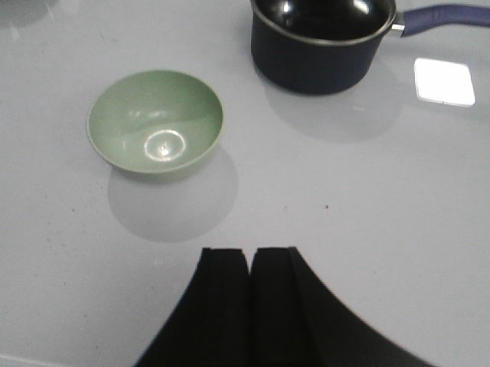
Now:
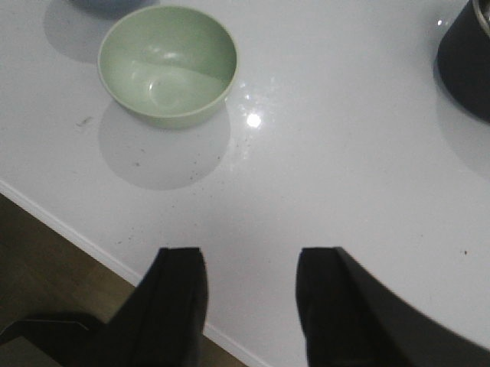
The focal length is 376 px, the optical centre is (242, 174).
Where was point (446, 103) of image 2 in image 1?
[273, 91]
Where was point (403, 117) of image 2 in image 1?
[241, 115]
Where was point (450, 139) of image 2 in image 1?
[286, 119]
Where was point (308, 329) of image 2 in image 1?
on the gripper
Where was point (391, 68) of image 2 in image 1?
[218, 77]
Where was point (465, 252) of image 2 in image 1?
[327, 207]
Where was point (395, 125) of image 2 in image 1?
[236, 123]
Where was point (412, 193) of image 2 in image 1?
[268, 175]
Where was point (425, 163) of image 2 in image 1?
[271, 146]
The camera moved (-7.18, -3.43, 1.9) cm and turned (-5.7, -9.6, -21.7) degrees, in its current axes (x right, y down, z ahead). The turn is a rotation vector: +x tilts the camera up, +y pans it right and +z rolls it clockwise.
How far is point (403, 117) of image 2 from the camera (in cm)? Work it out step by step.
In image 1: (241, 115)
Lens distortion: small
Without the rotation = (241, 115) rotated by (5.7, 9.6, 21.7) degrees = (334, 91)
Shift in x = 334 - 403 = -69 px
Pixels from centre = 334 - 242 = 92 px
Depth = (focal length * move right - pixels from centre * move ahead) / shift = (376 * (-7.18) - 92 * 1.9) / (-69) = (-2699.68 - 174.8) / (-69) = -2874.48 / (-69) = 41.7 cm
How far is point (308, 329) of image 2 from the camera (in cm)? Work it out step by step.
In image 1: it moves with the camera, so can't triangulate
Depth by eye ~ 9.6 cm
